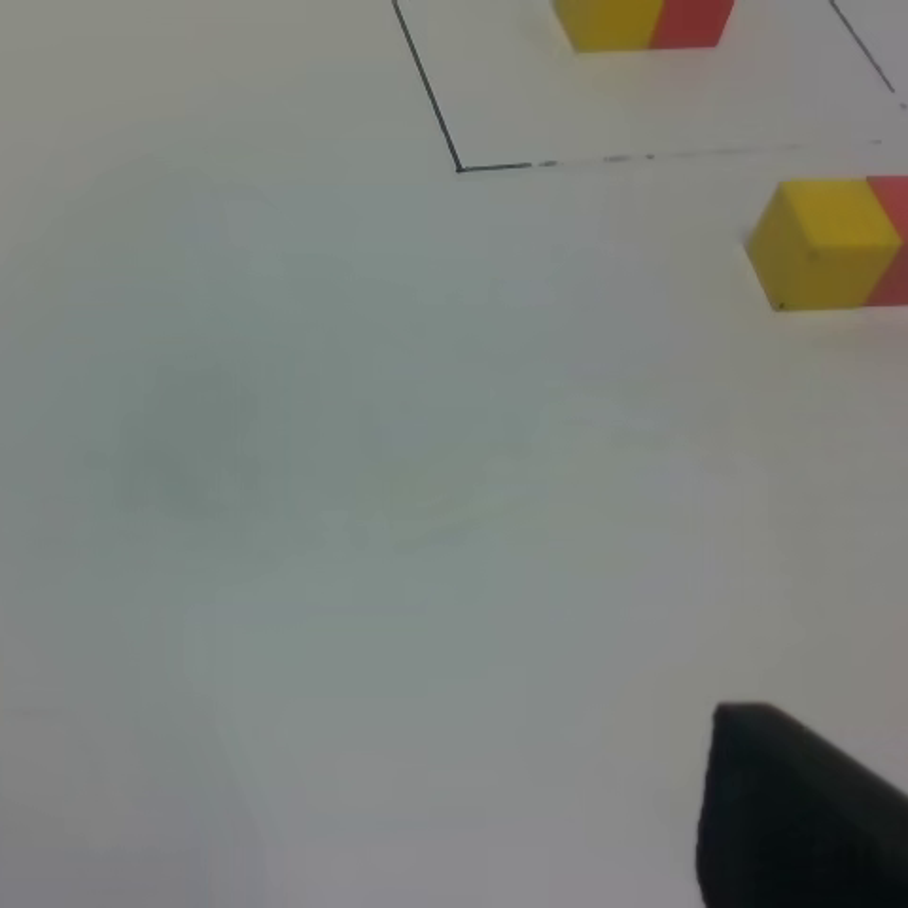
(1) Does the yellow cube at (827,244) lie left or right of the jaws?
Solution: Right, as far as I can tell.
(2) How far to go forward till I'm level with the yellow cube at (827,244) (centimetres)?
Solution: 33.8 cm along the approach axis.
